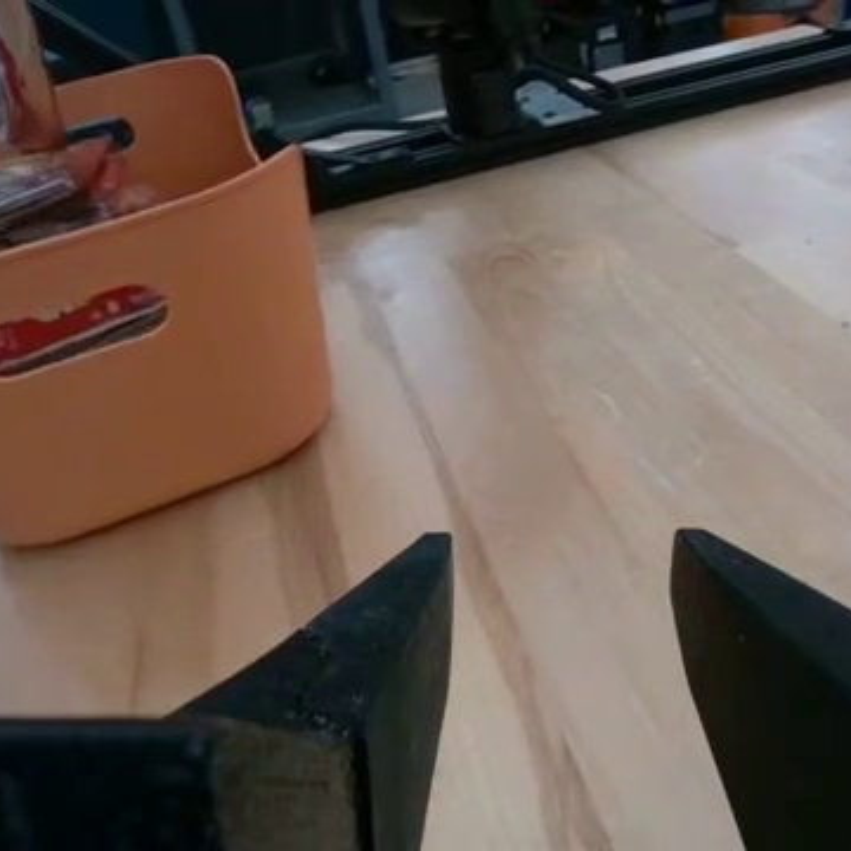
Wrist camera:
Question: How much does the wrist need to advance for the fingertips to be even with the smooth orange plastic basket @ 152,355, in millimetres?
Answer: 153 millimetres.

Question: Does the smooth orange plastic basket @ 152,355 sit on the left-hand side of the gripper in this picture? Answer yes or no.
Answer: Yes.

